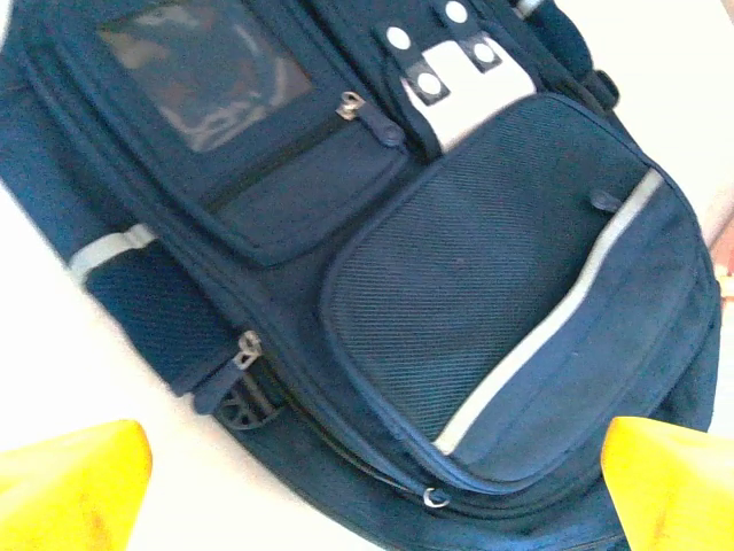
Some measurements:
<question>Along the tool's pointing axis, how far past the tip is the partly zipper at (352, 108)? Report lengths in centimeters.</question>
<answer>19.7 cm.</answer>
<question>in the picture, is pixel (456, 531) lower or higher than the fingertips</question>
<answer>Lower.</answer>
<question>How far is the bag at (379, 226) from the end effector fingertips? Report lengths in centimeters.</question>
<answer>15.6 cm.</answer>
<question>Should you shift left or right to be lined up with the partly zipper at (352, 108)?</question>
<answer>Left.</answer>
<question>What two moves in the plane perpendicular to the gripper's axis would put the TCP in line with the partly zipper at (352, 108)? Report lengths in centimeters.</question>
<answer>Left by 1.1 cm, up by 4.7 cm.</answer>
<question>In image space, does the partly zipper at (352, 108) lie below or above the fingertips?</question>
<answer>Above.</answer>
